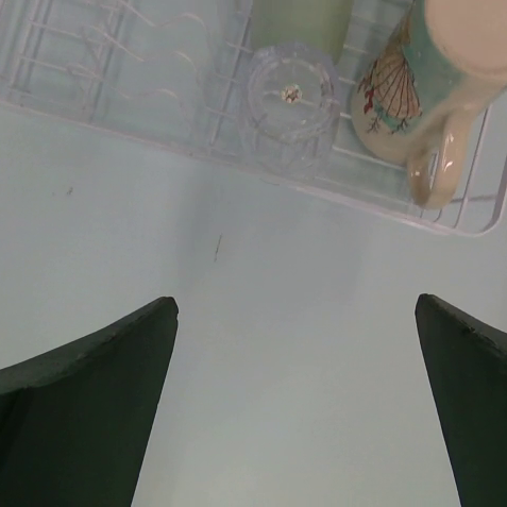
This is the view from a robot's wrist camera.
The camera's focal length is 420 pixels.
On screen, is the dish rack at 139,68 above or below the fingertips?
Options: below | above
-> above
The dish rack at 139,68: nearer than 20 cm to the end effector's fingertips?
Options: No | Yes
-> No
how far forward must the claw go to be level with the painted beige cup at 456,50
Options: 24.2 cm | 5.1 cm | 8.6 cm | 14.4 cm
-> 14.4 cm
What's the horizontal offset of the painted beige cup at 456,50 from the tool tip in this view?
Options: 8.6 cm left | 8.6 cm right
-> 8.6 cm right
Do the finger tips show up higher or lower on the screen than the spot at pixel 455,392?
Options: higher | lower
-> higher
